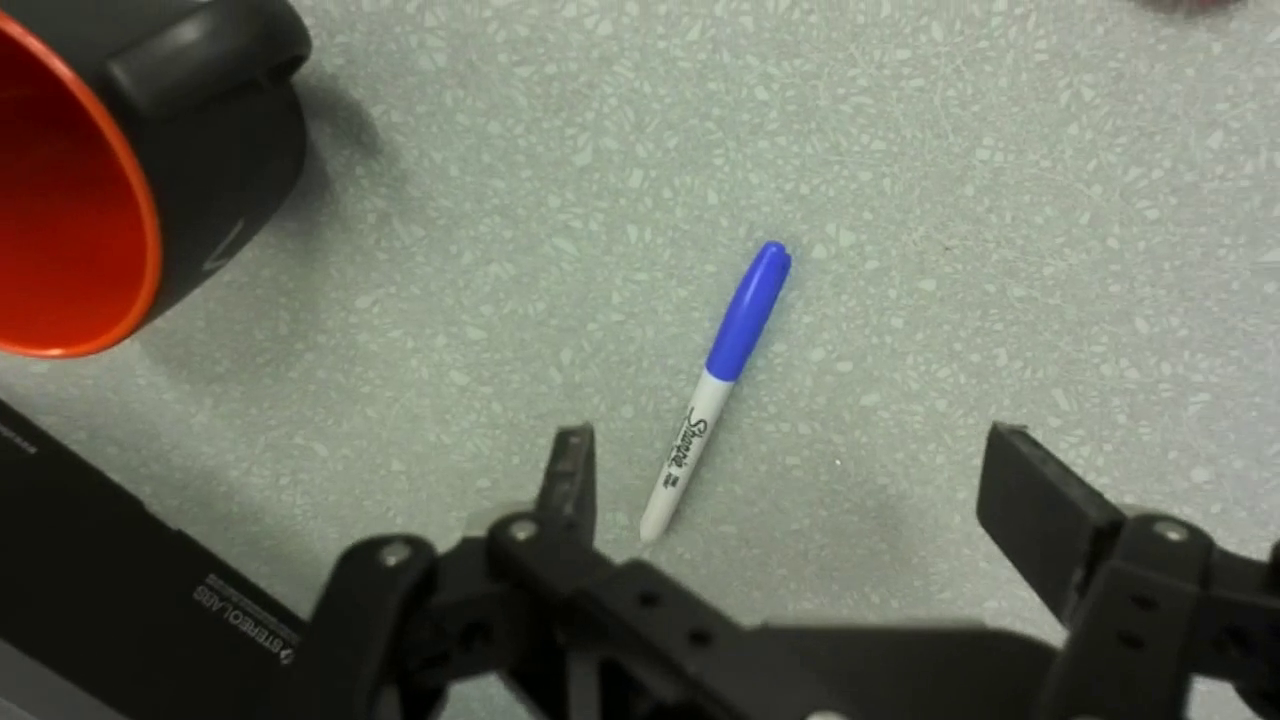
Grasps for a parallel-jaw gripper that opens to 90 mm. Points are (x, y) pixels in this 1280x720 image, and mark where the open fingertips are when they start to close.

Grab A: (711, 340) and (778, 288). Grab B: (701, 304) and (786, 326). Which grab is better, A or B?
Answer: B

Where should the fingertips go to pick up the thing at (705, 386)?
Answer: [[674, 353], [764, 385]]

